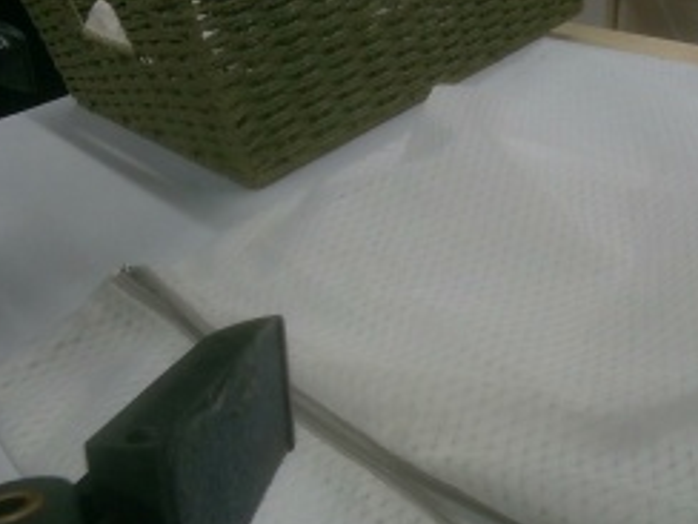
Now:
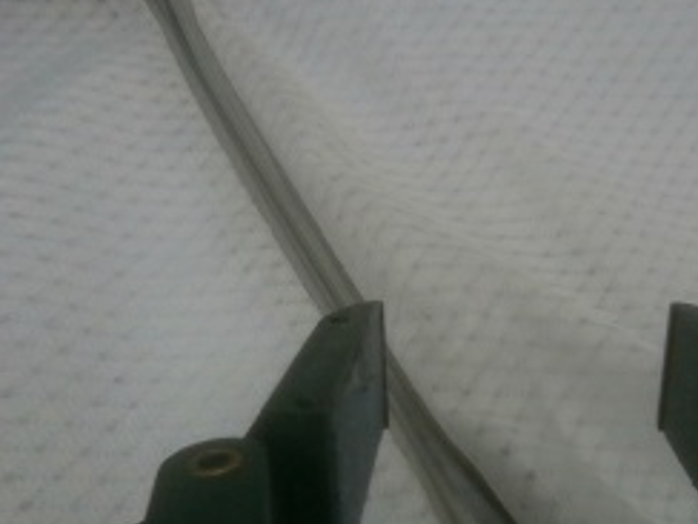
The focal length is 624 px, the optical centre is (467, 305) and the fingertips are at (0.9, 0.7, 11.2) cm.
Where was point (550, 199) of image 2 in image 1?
[449, 333]
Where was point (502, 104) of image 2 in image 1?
[401, 291]
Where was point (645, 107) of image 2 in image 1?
[489, 263]
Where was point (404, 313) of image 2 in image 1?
[384, 419]
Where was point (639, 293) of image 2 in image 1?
[521, 364]
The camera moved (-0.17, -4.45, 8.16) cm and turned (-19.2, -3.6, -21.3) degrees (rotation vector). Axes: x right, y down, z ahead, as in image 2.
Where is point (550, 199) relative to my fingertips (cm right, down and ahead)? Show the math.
Same point in image 1: (449, 333)
Lens distortion: small
Corrected for the turn = (449, 333) rotated by (19.2, 3.6, 21.3) degrees = (518, 122)
Shift in y = 122 − 199 = -77 px
Pixels from centre = 122 − 305 = -183 px
Depth = (focal length × move down − pixels from centre × move ahead) / shift = (624 × (-4.45) − (-183) × 8.16) / (-77) = (-2776.8 − (-1493.28)) / (-77) = -1283.52 / (-77) = 16.7 cm
Right of the camera = (x − centre x) × depth / focal length = (550 − 467) × 16.7 / 624 = 2.2 cm
Down from the camera = (y − centre y) × depth / focal length = (199 − 305) × 16.7 / 624 = -2.8 cm
Offset = (right, down, depth) − fingertips = (2.2, -2.8, 16.7) − (0.9, 0.7, 11.2) = (1.3, -3.5, 5.5) cm
Is that point where the fingertips would close? no
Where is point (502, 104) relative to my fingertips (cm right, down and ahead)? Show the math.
Same point in image 1: (401, 291)
Lens distortion: small
Corrected for the turn = (401, 291) rotated by (19.2, 3.6, 21.3) degrees = (487, 59)
Shift in y = 59 − 104 = -45 px
Pixels from centre = 59 − 305 = -246 px
Depth = (focal length × move down − pixels from centre × move ahead) / shift = (624 × (-4.45) − (-246) × 8.16) / (-45) = (-2776.8 − (-2007.36)) / (-45) = -769.44 / (-45) = 17.1 cm
Right of the camera = (x − centre x) × depth / focal length = (502 − 467) × 17.1 / 624 = 1.0 cm
Down from the camera = (y − centre y) × depth / focal length = (104 − 305) × 17.1 / 624 = -5.5 cm
Offset = (right, down, depth) − fingertips = (1.0, -5.5, 17.1) − (0.9, 0.7, 11.2) = (0.1, -6.2, 5.9) cm
Is that point where the fingertips would close? no
